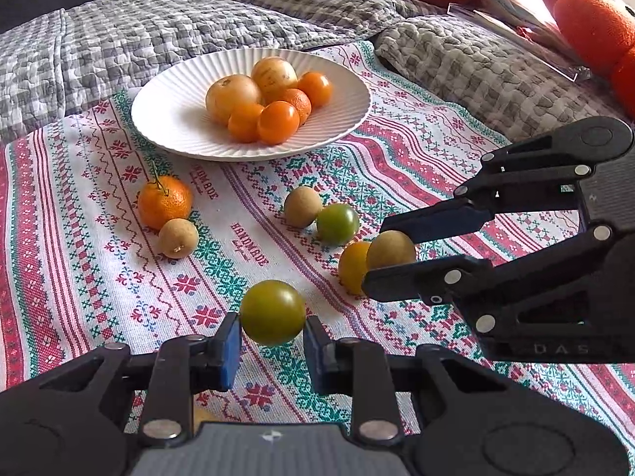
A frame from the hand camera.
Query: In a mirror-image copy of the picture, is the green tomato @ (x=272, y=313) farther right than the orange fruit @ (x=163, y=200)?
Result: no
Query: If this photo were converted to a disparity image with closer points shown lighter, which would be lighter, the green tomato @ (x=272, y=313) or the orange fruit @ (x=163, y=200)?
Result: the green tomato
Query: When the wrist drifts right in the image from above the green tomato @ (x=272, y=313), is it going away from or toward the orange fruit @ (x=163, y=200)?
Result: away from
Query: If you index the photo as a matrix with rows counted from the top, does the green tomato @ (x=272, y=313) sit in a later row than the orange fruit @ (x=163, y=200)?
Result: yes
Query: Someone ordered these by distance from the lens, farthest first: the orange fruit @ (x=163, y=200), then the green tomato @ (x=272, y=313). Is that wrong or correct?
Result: correct
